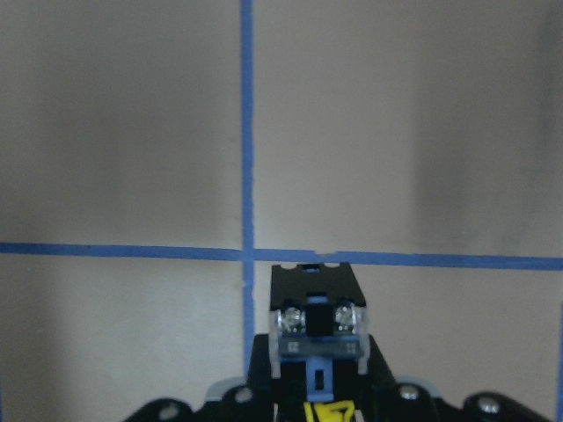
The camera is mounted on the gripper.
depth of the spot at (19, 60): 33.9 centimeters
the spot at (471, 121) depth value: 30.0 centimeters
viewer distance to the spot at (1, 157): 34.9 centimeters
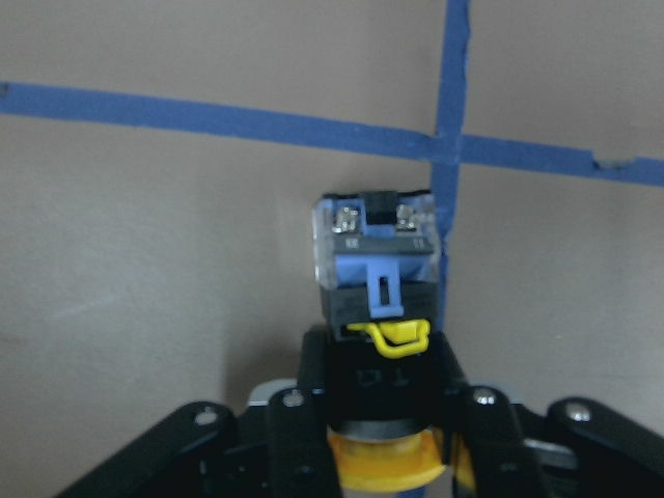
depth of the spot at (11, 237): 14.4 centimeters
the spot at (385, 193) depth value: 12.5 centimeters
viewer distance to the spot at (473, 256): 16.4 centimeters
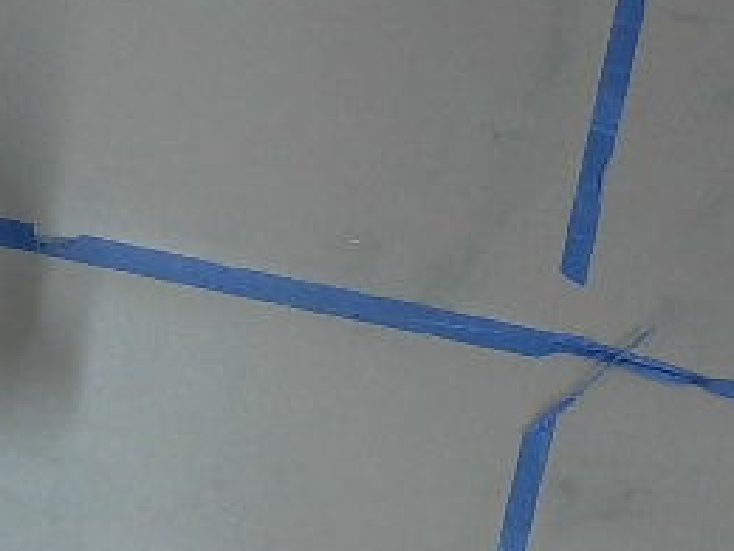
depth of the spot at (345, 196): 46.1 centimeters
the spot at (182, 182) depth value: 46.2 centimeters
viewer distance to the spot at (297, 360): 46.0 centimeters
